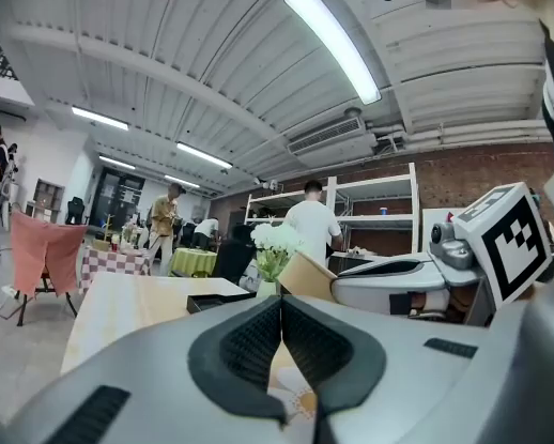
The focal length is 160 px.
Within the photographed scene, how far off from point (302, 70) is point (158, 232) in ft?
9.58

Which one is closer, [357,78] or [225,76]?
[357,78]

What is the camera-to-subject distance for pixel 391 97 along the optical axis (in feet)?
4.58

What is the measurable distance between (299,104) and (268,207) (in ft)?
7.03

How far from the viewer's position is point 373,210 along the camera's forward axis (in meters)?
2.13

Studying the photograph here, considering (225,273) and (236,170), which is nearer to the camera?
(225,273)

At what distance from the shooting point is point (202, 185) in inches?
190.94

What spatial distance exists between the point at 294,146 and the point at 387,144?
57.58 inches

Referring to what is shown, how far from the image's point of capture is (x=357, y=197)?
2226 millimetres

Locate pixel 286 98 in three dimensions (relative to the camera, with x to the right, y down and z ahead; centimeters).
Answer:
(11.8, -164.9, 183.6)

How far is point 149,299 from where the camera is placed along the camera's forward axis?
402 mm

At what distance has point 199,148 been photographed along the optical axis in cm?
338.0

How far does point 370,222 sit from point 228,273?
5.256ft

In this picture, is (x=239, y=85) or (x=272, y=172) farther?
(x=272, y=172)

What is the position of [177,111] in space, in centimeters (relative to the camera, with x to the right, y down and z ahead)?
(-171.9, -187.3, 216.9)

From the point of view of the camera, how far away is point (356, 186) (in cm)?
183.2

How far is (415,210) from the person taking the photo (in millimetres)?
1245
